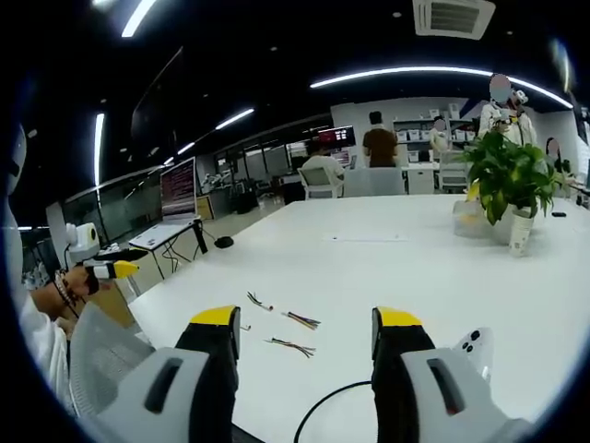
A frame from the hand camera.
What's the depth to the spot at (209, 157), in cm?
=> approx. 522.9 cm
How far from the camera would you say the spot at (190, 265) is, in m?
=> approx. 0.643 m
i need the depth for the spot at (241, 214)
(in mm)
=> approx. 4812 mm
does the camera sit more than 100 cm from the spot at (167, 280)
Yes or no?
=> no
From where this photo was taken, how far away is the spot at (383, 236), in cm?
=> approx. 58.9 cm
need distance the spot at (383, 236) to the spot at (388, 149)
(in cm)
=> approx. 200.1 cm
